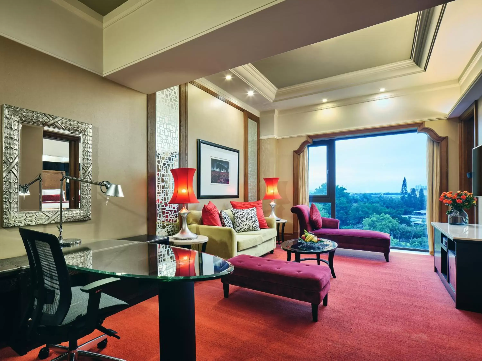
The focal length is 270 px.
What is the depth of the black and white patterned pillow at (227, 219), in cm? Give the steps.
Endpoints: (222, 210), (228, 227)
Real size ≈ 28.3 cm
Apparent size = √((228 − 222)² + (227 − 210)²) = 18 px
Depth = focal length × real size ÷ apparent size = 270 × 28.3 ÷ 18 = 424.5 cm
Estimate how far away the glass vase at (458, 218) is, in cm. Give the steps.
Endpoints: (447, 217), (468, 217)
Real size ≈ 26.2 cm
Apparent size = 468 − 447 = 21 px
Depth = focal length × real size ÷ apparent size = 270 × 26.2 ÷ 21 = 336.9 cm
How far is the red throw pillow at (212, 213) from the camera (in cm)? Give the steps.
Endpoints: (209, 201), (210, 225)
Real size ≈ 36.0 cm
Apparent size = √((210 − 209)² + (225 − 201)²) = 24 px
Depth = focal length × real size ÷ apparent size = 270 × 36.0 ÷ 24 = 405.0 cm
